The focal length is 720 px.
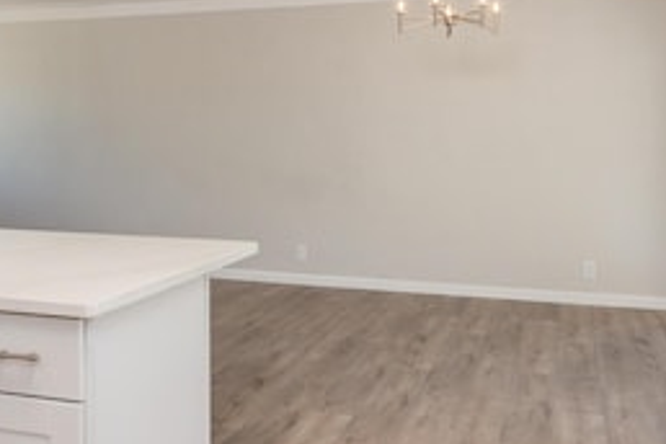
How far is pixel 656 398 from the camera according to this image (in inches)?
148

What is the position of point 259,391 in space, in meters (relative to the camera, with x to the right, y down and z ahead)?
(-0.38, 0.82, 3.68)

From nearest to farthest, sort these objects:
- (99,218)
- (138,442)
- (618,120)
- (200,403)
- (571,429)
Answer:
(138,442)
(200,403)
(571,429)
(618,120)
(99,218)

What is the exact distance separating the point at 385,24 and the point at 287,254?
2.03m

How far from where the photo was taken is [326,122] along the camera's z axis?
5.82 metres

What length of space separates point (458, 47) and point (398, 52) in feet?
1.47

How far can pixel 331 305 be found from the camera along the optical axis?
5.38 meters

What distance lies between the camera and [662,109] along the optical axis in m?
5.23

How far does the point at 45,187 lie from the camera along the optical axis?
6.49 m

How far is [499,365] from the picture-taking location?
4186mm

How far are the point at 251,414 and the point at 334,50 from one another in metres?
3.26

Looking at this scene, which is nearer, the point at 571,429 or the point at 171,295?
the point at 171,295

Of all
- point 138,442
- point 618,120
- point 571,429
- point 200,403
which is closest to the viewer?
point 138,442

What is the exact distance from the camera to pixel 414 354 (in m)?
4.33

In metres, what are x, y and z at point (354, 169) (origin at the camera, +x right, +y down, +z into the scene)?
(0.15, -0.45, 5.82)

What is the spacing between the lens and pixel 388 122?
569 cm

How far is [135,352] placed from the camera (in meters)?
1.71

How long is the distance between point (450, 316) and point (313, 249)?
132cm

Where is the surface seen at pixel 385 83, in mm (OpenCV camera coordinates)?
(395, -1104, 5654)

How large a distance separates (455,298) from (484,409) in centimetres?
215

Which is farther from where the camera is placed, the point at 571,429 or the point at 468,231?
the point at 468,231

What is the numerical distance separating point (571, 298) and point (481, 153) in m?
1.22
